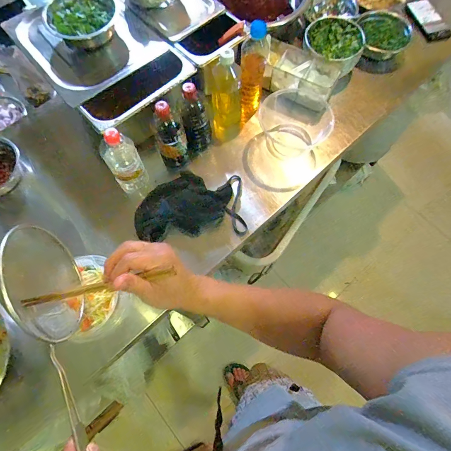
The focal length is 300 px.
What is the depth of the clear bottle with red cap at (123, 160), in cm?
67.1
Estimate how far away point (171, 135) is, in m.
0.66
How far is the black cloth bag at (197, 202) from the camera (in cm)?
69.4
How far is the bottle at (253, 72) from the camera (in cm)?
72.3
